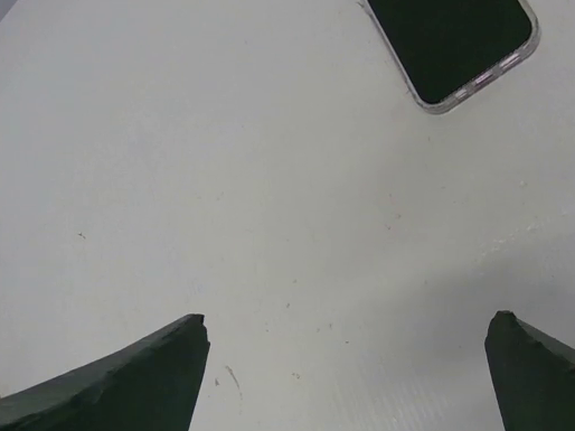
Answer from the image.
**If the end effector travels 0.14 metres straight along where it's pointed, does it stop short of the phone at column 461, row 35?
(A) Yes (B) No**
(A) Yes

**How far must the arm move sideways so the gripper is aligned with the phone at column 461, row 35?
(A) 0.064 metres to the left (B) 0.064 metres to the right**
(B) 0.064 metres to the right

